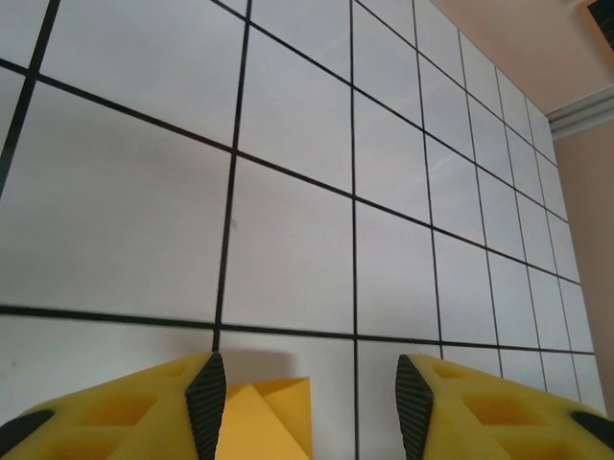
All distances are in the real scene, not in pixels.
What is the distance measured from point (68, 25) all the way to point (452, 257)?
32.7 cm

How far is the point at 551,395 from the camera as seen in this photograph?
0.070m

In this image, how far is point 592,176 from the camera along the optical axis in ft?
2.141

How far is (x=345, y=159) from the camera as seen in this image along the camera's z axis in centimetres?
28.6

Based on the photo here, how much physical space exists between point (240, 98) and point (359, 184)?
108 millimetres

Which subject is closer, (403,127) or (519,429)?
(519,429)

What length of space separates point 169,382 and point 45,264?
0.111m

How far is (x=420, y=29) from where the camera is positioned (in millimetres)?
421

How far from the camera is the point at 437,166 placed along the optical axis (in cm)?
37.4

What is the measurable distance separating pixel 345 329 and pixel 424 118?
0.240 m

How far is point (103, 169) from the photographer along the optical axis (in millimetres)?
174

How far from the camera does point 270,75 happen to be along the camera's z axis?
256mm

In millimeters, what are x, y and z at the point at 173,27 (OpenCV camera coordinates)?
(-76, -117, 215)

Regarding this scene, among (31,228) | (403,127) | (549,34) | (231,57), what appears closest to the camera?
(31,228)

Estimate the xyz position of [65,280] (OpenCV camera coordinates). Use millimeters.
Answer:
(-98, 20, 154)

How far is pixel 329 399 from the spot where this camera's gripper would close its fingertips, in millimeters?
147

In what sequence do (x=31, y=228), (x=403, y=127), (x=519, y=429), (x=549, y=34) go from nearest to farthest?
(x=519, y=429) → (x=31, y=228) → (x=403, y=127) → (x=549, y=34)

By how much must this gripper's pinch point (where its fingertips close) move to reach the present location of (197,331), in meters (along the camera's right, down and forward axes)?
(-0.054, 0.014, 0.090)

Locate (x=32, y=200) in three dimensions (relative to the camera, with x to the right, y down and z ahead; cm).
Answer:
(-11.2, -1.3, 15.3)

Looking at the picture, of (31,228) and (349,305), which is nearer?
(31,228)

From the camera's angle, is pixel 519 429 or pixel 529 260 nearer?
pixel 519 429

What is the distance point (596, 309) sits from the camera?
58.5 cm

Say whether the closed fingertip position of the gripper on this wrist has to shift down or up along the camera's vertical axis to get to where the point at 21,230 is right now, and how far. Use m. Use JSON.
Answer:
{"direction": "up", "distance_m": 0.035}

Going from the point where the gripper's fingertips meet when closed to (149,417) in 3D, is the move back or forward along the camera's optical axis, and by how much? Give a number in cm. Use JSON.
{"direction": "back", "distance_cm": 3.0}

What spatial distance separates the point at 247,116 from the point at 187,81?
4.0 centimetres

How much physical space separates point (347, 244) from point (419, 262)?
8.4 centimetres

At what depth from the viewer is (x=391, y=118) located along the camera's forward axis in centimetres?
34.1
